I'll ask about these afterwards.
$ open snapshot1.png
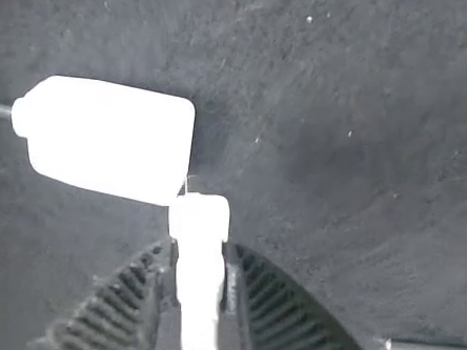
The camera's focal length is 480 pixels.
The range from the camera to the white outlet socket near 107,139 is 143 millimetres.
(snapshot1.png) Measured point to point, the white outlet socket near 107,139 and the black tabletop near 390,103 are 88 millimetres apart.
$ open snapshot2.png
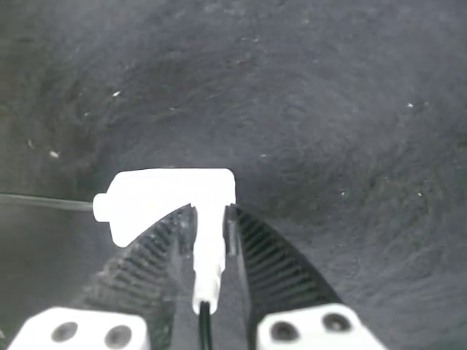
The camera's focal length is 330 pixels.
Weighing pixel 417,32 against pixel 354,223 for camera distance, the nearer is pixel 417,32.
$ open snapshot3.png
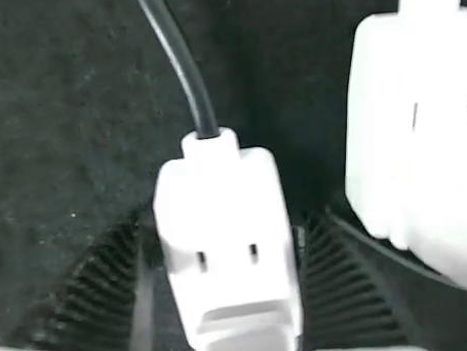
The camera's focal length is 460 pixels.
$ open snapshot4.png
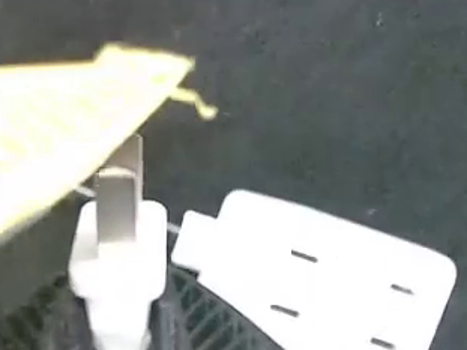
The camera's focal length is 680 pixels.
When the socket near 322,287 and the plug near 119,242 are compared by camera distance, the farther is the socket.
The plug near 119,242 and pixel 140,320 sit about 16 millimetres from each other.
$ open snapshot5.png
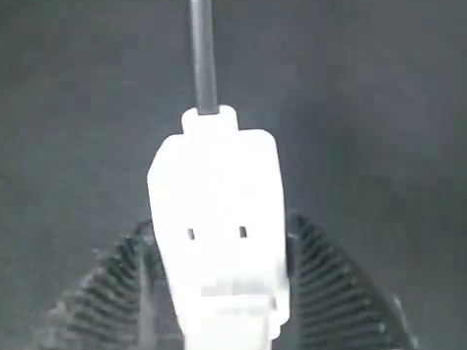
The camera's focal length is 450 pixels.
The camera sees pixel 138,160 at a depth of 160 millimetres.
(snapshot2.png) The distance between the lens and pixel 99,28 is 96 millimetres.
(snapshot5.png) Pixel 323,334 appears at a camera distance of 87 millimetres.
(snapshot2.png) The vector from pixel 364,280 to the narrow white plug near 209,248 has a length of 74 millimetres.
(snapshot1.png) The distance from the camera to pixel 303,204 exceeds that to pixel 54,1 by 31 millimetres.
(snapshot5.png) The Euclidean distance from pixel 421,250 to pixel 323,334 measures 105 millimetres.
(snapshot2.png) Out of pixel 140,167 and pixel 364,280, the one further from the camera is pixel 364,280.
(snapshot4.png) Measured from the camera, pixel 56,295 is 115 millimetres away.
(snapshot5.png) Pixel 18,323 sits 185 millimetres from the camera.
